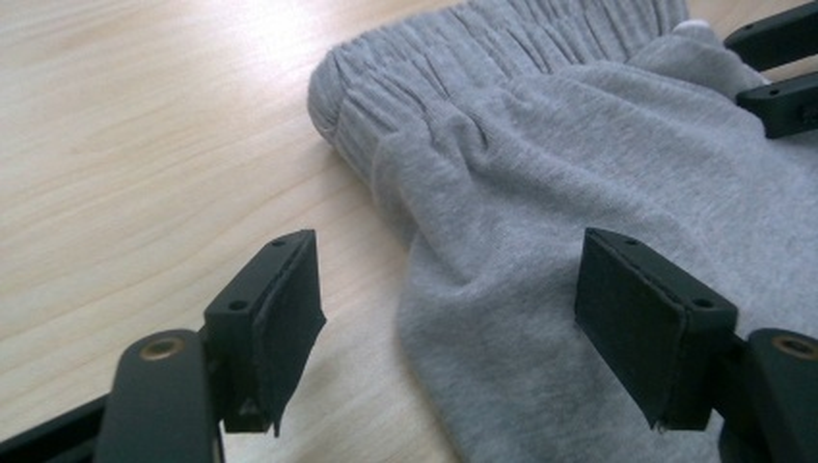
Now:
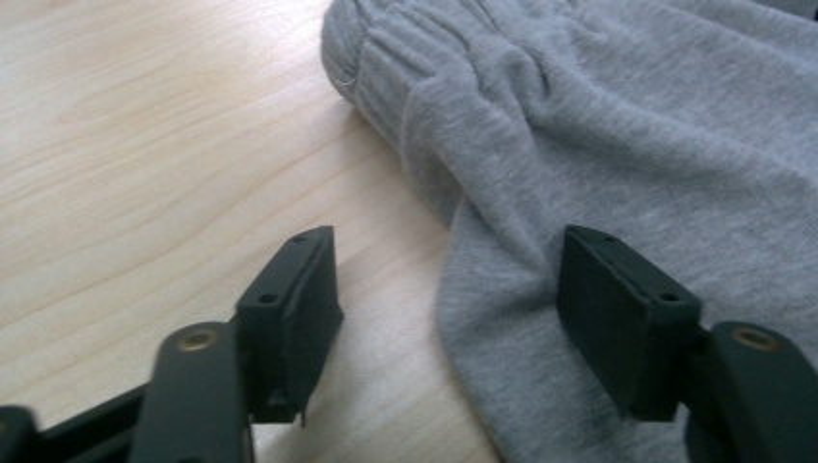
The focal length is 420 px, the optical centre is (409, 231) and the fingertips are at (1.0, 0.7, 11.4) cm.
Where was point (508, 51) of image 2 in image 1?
[454, 115]
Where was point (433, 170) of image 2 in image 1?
[396, 204]
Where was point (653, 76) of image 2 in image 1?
[569, 135]
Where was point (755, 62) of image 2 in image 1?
[646, 127]
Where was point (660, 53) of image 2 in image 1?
[574, 118]
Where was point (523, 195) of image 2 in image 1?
[464, 227]
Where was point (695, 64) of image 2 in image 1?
[601, 127]
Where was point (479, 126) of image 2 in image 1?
[429, 170]
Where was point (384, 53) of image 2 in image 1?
[359, 110]
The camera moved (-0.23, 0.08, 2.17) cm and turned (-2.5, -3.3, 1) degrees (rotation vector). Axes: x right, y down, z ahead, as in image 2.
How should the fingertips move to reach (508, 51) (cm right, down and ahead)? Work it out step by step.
Same point in image 1: (454, 115)
Lens distortion: small
Corrected for the turn = (454, 115) rotated by (2.5, 3.3, -1) degrees = (477, 93)
Disparity in y = 93 - 51 = 42 px
Pixels from centre = 93 - 231 = -138 px
Depth = (focal length * move down - pixels from centre * move ahead) / disparity = (420 * 0.08 - (-138) * 2.17) / 42 = (33.6 - (-299.46)) / 42 = 333.06 / 42 = 7.9 cm
Right of the camera = (x - centre x) * depth / focal length = (508 - 409) * 7.9 / 420 = 1.9 cm
Down from the camera = (y - centre y) * depth / focal length = (51 - 231) * 7.9 / 420 = -3.4 cm
From the fingertips = (right, down, depth) - fingertips = (1.9, -3.4, 7.9) - (1.0, 0.7, 11.4) = (0.9, -4.1, -3.5) cm
Would the fingertips close on that exact spot? no
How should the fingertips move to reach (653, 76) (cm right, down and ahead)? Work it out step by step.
Same point in image 1: (569, 135)
Lens distortion: small
Corrected for the turn = (569, 135) rotated by (2.5, 3.3, -1) degrees = (597, 110)
Disparity in x = 597 - 653 = -56 px
Pixels from centre = 597 - 409 = 188 px
Depth = (focal length * move right - pixels from centre * move ahead) / disparity = (420 * (-0.23) - 188 * 2.17) / (-56) = (-96.6 - 407.96) / (-56) = -504.56 / (-56) = 9.0 cm
Right of the camera = (x - centre x) * depth / focal length = (653 - 409) * 9.0 / 420 = 5.2 cm
Down from the camera = (y - centre y) * depth / focal length = (76 - 231) * 9.0 / 420 = -3.3 cm
From the fingertips = (right, down, depth) - fingertips = (5.2, -3.3, 9.0) - (1.0, 0.7, 11.4) = (4.2, -4.0, -2.4) cm
Would the fingertips close on that exact spot? no
